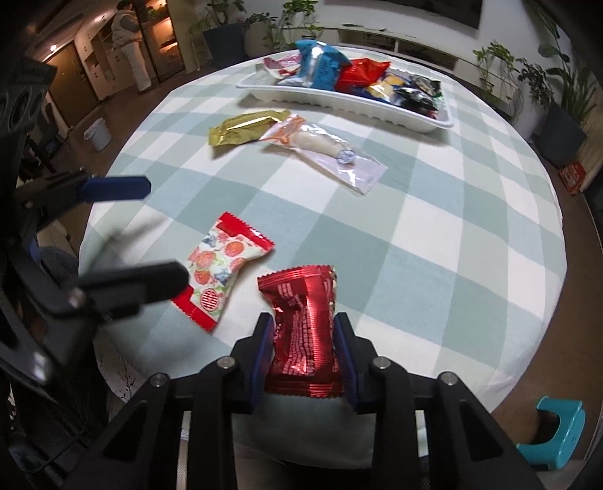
Operator: Give me the depth of the point at (409,339). Give it in millimetres. Leave out the unit.
Robot: 115
Operator: Estimate how far from the lens the point at (261,144) is. Give it in millimetres. Leave out the unit.
Robot: 202
Operator: From the viewpoint of this shot, is the point at (182,282) under 60 mm away? (Y/N)
Robot: N
Operator: Camera distance of the point at (346,233)? Give it in millimetres. Leave out the unit.
Robot: 150
Operator: Is the point at (373,127) at less than 100 mm from the camera? (Y/N)
Robot: N
